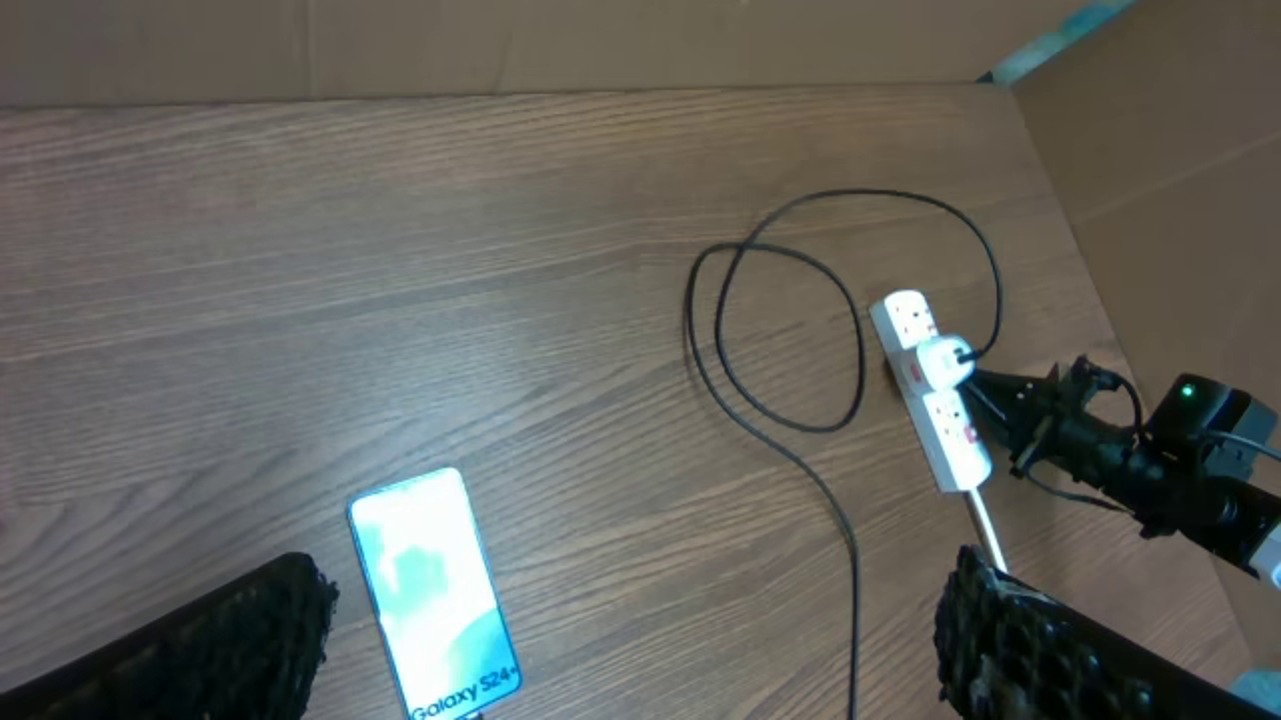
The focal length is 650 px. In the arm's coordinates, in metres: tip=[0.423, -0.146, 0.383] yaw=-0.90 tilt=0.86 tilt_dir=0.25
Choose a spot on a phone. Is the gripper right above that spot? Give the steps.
Phone: pixel (451, 653)
Spot straight below the gripper: (390, 569)
Gap right in the picture ≈ 0.045 m
Gap up in the picture ≈ -0.053 m
Picture right, in the arm's axes = (cos(yaw), sin(yaw)) = (cos(-0.90), sin(-0.90)) = (0.622, -0.783)
Picture up, in the arm's axes = (-sin(yaw), cos(yaw)) = (0.783, 0.622)
Move = gap right · picture right + gap up · picture up = 0.045 · (0.622, -0.783) + (-0.053) · (0.783, 0.622) = (-0.014, -0.068) m
Target = tip + move = (0.423, -0.146) + (-0.014, -0.068) = (0.409, -0.214) m
Distance to move = √((-0.014)² + (-0.068)²) = 0.069 m
Lined up (within 0.02 m)? 0.069 ≥ 0.02, so no
